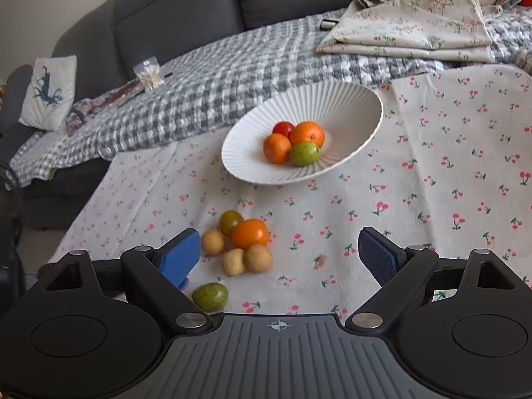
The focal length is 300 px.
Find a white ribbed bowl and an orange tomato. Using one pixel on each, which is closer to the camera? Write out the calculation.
White ribbed bowl: at (347, 109), depth ≈ 39.8 cm
Orange tomato: at (251, 231), depth ≈ 29.1 cm
Compare the depths: 29.1 < 39.8
Closer to the camera: orange tomato
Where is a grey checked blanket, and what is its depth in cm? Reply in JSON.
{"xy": [222, 78], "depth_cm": 56.7}
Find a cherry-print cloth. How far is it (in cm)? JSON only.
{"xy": [473, 158], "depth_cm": 27.3}
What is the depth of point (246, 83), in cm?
52.9
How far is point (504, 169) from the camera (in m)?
0.240
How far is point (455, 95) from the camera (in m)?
0.356
